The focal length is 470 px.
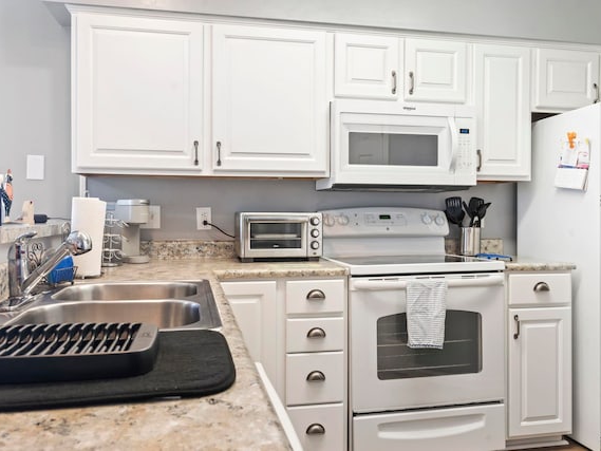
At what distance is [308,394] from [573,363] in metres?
1.36

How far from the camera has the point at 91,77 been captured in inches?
83.6

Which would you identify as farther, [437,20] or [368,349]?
[437,20]

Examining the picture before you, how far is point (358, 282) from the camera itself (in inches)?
79.9

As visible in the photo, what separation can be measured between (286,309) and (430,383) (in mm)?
724

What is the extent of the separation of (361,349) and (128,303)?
1.09 meters

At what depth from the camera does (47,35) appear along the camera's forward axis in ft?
7.73

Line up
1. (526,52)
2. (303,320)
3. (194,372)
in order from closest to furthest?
(194,372), (303,320), (526,52)

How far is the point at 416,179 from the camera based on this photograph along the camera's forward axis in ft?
7.76

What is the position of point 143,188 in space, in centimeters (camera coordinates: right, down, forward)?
(-82, -19, 248)

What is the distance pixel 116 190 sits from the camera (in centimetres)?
245

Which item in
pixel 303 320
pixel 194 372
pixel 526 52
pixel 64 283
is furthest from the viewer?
pixel 526 52

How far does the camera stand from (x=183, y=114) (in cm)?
221

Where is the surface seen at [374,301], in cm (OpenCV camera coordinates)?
(32, 33, 205)

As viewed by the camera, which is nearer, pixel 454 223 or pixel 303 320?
pixel 303 320

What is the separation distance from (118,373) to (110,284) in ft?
3.34

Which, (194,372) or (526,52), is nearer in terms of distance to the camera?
(194,372)

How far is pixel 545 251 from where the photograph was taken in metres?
2.56

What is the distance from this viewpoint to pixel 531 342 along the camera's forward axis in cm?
226

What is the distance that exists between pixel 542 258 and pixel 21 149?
2763mm

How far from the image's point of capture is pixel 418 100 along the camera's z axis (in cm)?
243

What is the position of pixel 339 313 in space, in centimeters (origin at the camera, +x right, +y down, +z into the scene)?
(17, 38, 205)

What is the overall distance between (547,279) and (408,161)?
0.88 metres
